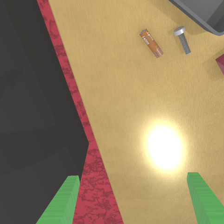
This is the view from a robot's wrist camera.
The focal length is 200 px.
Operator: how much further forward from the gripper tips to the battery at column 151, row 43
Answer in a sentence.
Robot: Projected onto the approach axis, the distance from the fingertips to the battery at column 151, row 43 comes to 9.5 inches.
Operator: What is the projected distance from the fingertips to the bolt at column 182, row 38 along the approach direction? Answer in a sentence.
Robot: The along-axis distance from the fingertips to the bolt at column 182, row 38 works out to 9.5 inches.
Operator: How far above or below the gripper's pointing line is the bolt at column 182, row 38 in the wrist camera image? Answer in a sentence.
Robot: In the eye-in-hand camera, the up/down gap between the gripper's aim and the bolt at column 182, row 38 is 2.1 inches up.
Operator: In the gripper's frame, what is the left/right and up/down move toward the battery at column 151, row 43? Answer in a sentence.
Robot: In its own frame, the gripper should go toward the battery at column 151, row 43 by 1.4 inches right and 1.8 inches up.
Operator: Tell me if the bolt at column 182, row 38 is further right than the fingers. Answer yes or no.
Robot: yes
